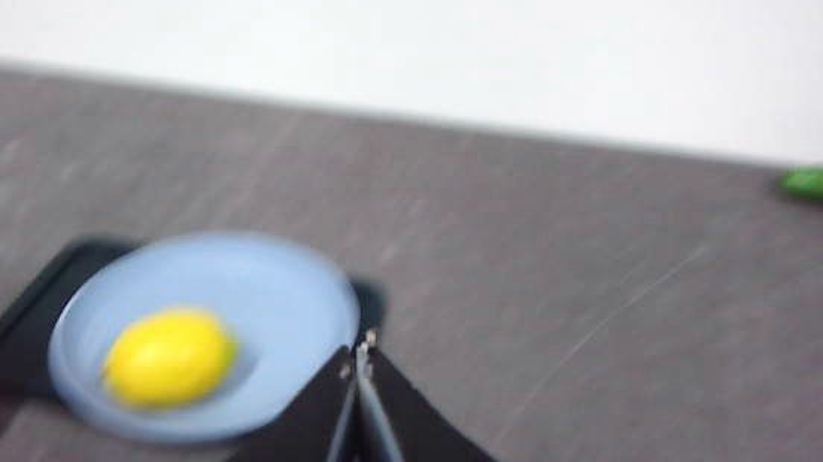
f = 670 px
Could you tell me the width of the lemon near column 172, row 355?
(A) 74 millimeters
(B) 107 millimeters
A
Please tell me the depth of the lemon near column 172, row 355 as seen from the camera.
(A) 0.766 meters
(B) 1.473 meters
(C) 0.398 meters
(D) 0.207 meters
C
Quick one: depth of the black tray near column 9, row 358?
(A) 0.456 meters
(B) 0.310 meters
A
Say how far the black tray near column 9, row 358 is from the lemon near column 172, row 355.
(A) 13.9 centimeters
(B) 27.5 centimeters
A
